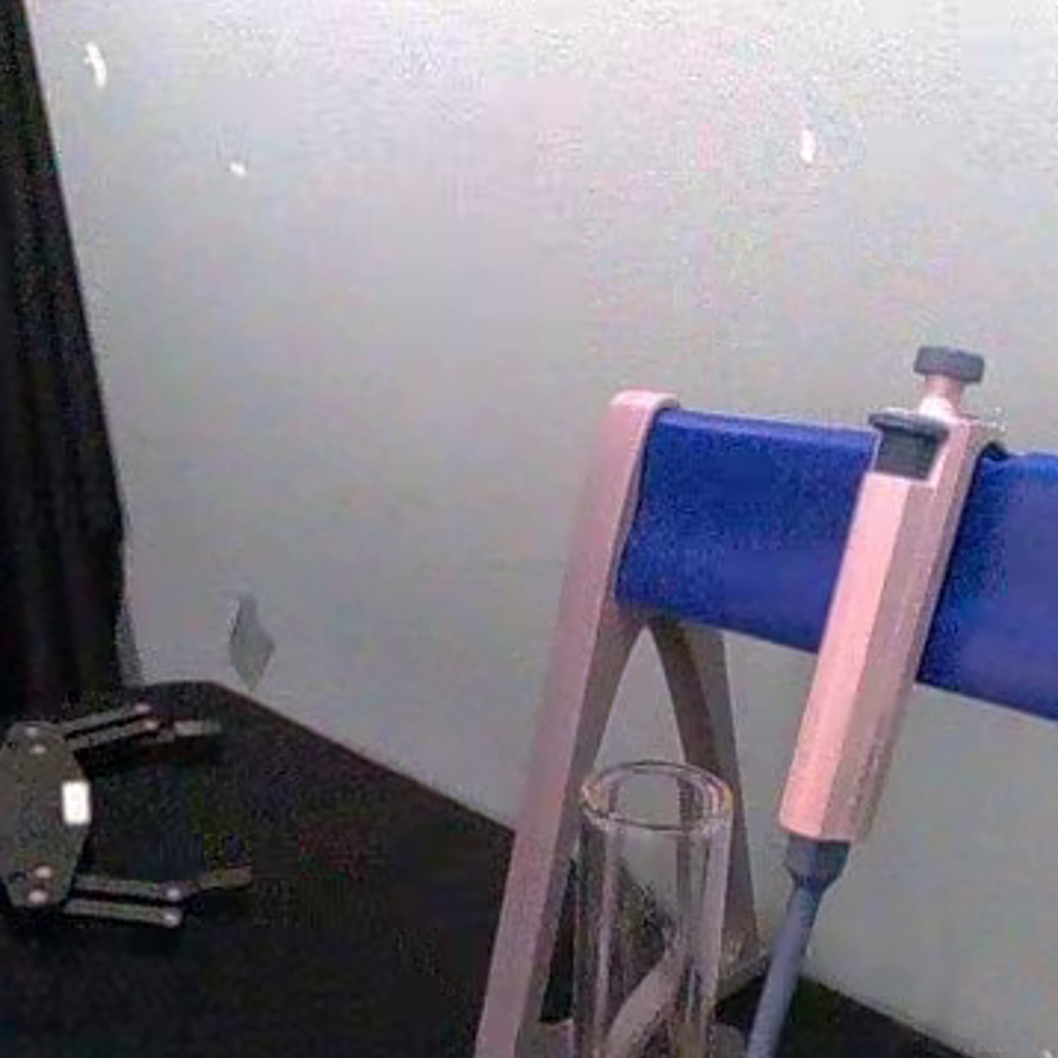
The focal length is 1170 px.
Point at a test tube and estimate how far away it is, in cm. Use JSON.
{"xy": [663, 920], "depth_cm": 12.8}
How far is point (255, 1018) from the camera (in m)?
0.52
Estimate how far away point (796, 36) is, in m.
0.45
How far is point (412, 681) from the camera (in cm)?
74.6
